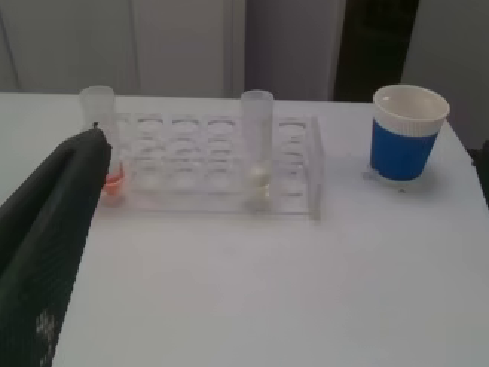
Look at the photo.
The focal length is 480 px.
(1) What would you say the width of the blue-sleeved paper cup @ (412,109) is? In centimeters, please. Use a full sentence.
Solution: To grasp the blue-sleeved paper cup @ (412,109), the gripper must open about 6 cm.
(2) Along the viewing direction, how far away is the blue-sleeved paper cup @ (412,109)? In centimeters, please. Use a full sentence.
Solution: The z-distance from the camera to the blue-sleeved paper cup @ (412,109) is 52 cm.
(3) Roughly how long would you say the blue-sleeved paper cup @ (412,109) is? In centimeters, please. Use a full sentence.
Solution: The longest side of the blue-sleeved paper cup @ (412,109) is approximately 10 cm.
